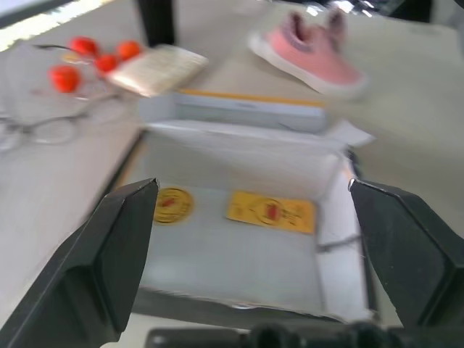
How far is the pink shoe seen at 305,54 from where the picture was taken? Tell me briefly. The pink shoe seen at 305,54 appears at a camera distance of 38.7cm.
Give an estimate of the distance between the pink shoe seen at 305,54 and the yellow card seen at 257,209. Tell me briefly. The pink shoe seen at 305,54 and the yellow card seen at 257,209 are 25.1cm apart.
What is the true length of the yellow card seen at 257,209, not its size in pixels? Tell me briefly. The real-world length of the yellow card seen at 257,209 comes to approximately 7.5cm.
